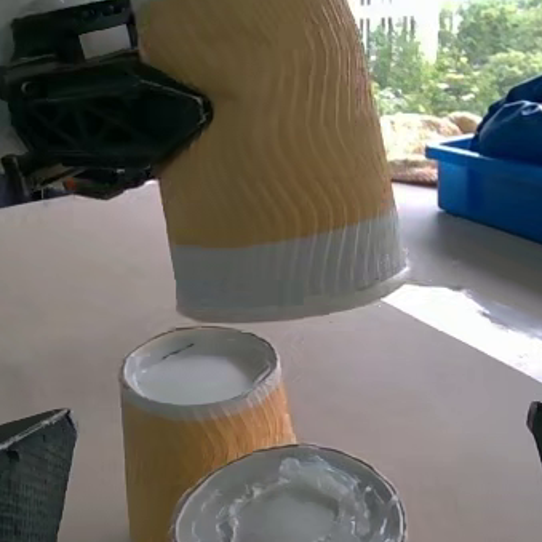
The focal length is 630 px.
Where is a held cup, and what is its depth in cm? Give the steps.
Pixel: (277, 151)
Opposite edges: (183, 152), (379, 122)
Span in the image = sqrt((379 - 183)^2 + (152 - 122)^2) = 198 px
Actual span: about 6.1 cm
Distance = focal length * actual span / span in the image = 630 * 6.1 / 198 = 19.4 cm
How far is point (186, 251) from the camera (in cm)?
21.3
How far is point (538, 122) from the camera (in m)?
0.492
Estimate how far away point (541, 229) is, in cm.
50.6
